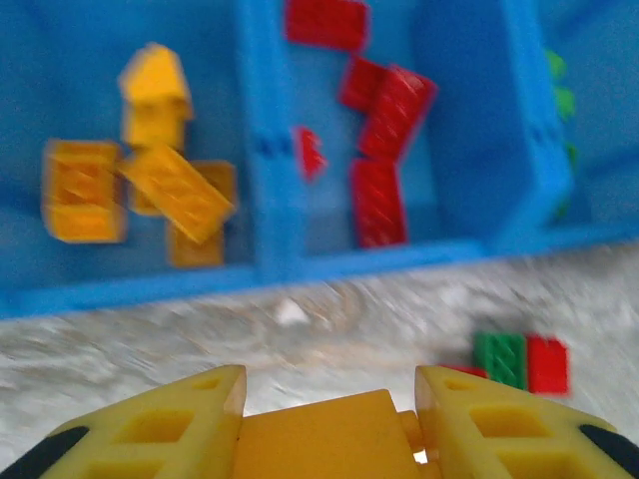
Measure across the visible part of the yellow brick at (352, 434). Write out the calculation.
Actual size ~ 3.9 cm
Opposite edges: (240, 434), (418, 434)
Size in pixels = 418 - 240 = 178 px
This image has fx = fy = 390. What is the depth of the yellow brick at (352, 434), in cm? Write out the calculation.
Distance from the camera = focal length * actual size / size in pixels = 390 * 3.9 / 178 = 8.5 cm
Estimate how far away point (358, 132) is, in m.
0.315
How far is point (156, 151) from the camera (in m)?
0.243
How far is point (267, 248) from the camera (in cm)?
20.4
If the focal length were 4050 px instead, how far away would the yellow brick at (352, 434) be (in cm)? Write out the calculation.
Distance from the camera = focal length * actual size / size in pixels = 4050 * 3.9 / 178 = 88.7 cm
